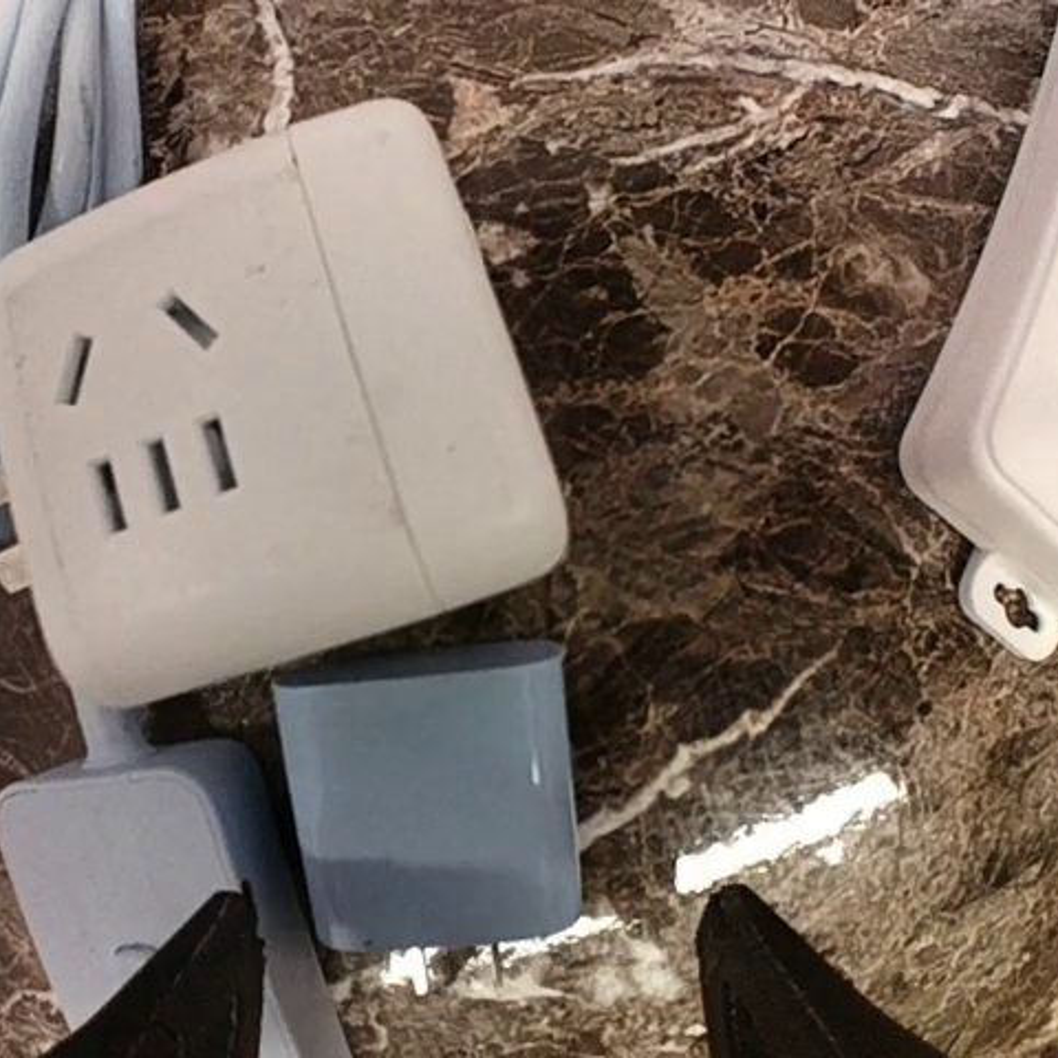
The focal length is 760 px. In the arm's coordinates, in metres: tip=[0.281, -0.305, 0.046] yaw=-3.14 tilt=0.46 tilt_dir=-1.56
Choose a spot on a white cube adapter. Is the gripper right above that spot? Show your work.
White cube adapter: at (274, 452)
Where the gripper would land: (491, 912)
Error right in the picture ~ -0.020 m
Error up in the picture ~ 0.061 m
Picture right, in the arm's axes = (cos(yaw), sin(yaw)) = (cos(-3.14), sin(-3.14)) = (-1.000, -0.002)
Picture up, in the arm's axes = (-sin(yaw), cos(yaw)) = (0.002, -1.000)
Move = error right * picture right + error up * picture up = -0.020 * (-1.000, -0.002) + 0.061 * (0.002, -1.000) = (0.020, -0.061) m
Target = tip + move = (0.281, -0.305) + (0.020, -0.061) = (0.301, -0.366) m
Distance to move = sqrt(0.020**2 + (-0.061)**2) = 0.064 m
Lined up (within 0.02 m)? 0.064 >= 0.02, so no
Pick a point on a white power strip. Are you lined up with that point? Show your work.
White power strip: at (1052, 430)
Where the gripper would land: (491, 912)
Error right in the picture ~ 0.089 m
Error up in the picture ~ 0.069 m
Picture right, in the arm's axes = (cos(yaw), sin(yaw)) = (cos(-3.14), sin(-3.14)) = (-1.000, -0.002)
Picture up, in the arm's axes = (-sin(yaw), cos(yaw)) = (0.002, -1.000)
Move = error right * picture right + error up * picture up = 0.089 * (-1.000, -0.002) + 0.069 * (0.002, -1.000) = (-0.089, -0.069) m
Target = tip + move = (0.281, -0.305) + (-0.089, -0.069) = (0.192, -0.374) m
Distance to move = sqrt((-0.089)**2 + (-0.069)**2) = 0.113 m
Lined up (within 0.02 m)? 0.113 >= 0.02, so no
